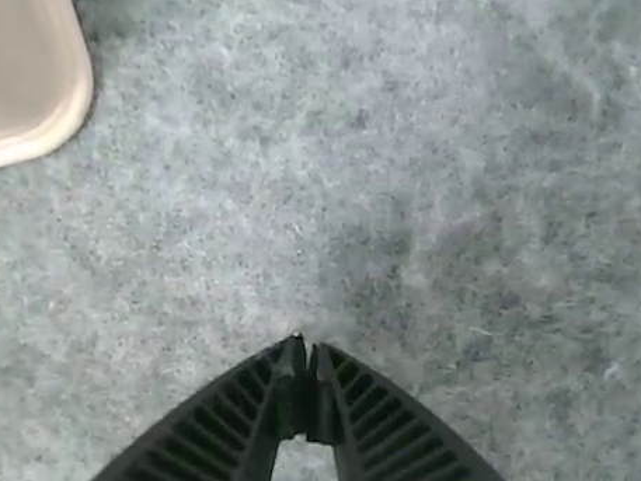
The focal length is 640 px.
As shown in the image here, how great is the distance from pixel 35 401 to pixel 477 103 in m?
0.123

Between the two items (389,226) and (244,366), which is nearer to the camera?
(244,366)

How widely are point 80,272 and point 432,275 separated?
0.081 metres

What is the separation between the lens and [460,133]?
0.145m

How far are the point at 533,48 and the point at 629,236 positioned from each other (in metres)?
0.048

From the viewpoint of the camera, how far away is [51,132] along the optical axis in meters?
0.148

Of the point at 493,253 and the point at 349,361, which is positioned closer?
the point at 349,361

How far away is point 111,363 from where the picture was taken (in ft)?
0.487

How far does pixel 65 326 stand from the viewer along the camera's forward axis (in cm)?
14.9

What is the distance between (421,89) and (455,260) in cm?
4.0

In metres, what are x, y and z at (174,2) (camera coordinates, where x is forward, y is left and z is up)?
(0.150, 0.034, 0.055)

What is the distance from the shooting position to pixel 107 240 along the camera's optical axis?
149mm

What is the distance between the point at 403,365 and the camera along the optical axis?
0.145 metres

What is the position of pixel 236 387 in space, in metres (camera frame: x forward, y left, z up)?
(0.112, 0.015, -0.026)

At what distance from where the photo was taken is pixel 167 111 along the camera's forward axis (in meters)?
0.149

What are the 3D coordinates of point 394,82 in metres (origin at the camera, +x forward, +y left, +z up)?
(0.147, -0.017, 0.036)

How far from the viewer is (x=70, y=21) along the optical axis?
0.481ft

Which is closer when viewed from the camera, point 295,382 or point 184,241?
point 295,382

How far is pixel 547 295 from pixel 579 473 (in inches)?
1.60

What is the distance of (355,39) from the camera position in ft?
0.483

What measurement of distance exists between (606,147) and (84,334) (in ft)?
0.416
